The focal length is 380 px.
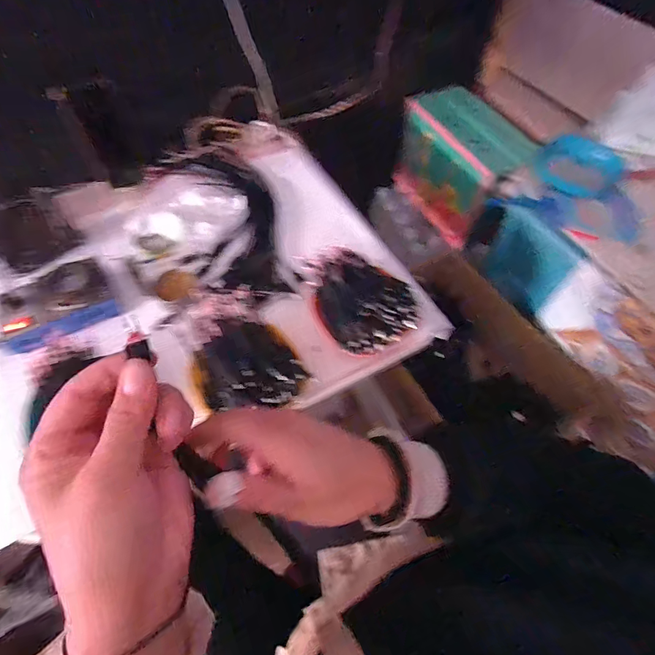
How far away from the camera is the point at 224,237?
2.072 ft

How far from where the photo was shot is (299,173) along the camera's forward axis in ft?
2.316

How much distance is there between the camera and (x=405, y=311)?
19.96 inches

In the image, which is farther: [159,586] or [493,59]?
[493,59]

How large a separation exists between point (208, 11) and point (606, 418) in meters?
0.998

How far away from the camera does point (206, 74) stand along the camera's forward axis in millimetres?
690

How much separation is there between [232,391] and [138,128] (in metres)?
0.562

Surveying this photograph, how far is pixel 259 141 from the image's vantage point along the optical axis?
729mm

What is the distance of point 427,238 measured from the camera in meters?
1.075

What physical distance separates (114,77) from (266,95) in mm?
260

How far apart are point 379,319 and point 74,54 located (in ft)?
2.119

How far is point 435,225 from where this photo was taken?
1022mm

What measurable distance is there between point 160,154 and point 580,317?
2.735 ft

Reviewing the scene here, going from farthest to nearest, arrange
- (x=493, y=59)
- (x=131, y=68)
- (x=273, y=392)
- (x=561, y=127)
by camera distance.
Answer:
(x=493, y=59)
(x=561, y=127)
(x=131, y=68)
(x=273, y=392)

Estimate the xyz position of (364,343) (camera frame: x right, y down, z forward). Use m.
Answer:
(0.049, 0.022, 0.500)

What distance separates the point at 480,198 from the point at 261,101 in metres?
0.511

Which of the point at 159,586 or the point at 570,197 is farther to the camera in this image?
the point at 570,197

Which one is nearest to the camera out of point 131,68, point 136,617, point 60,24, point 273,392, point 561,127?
point 136,617

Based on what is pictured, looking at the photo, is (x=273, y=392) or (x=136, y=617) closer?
(x=136, y=617)

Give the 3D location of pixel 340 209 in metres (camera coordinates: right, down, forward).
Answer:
(0.022, -0.212, 0.672)

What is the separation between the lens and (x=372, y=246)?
633 mm

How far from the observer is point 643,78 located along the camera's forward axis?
2.037 feet

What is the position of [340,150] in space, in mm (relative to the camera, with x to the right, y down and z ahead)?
(40, -533, 1132)
